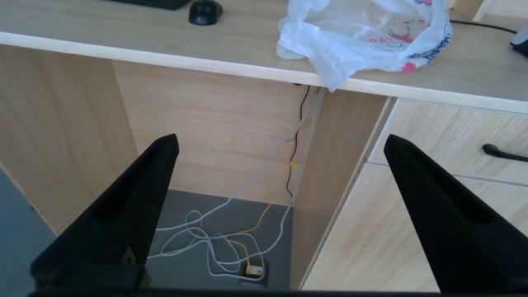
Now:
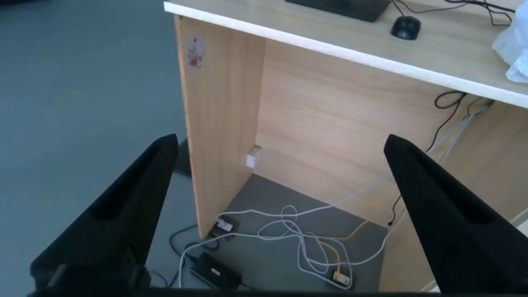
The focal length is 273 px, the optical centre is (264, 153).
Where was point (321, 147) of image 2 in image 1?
[205, 144]
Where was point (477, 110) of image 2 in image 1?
hidden
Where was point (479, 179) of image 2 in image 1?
[331, 149]
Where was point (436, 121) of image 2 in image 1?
[298, 97]
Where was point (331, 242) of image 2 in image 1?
[239, 237]
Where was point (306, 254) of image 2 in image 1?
[216, 257]
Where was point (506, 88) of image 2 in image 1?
[281, 67]
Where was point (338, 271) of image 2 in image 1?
[249, 264]
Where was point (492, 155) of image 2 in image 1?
[335, 125]
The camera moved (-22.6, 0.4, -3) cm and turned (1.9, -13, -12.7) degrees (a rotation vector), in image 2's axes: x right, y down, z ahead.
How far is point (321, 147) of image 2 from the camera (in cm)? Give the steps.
In image 1: (205, 144)
Lens distortion: small
Corrected for the turn = (205, 144) rotated by (-1.9, 13, 12.7) degrees = (270, 147)
Parallax in x = 270 − 321 = -51 px
Pixels from centre = 270 − 264 = 6 px
Depth = (focal length × move right − pixels from centre × move ahead) / parallax = (273 × (-22.6) − 6 × (-3)) / (-51) = (-6169.8 − (-18)) / (-51) = -6151.8 / (-51) = 120.6 cm
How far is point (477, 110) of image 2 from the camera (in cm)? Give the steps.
In image 1: hidden, so can't triangulate
Depth ≈ 82.6 cm
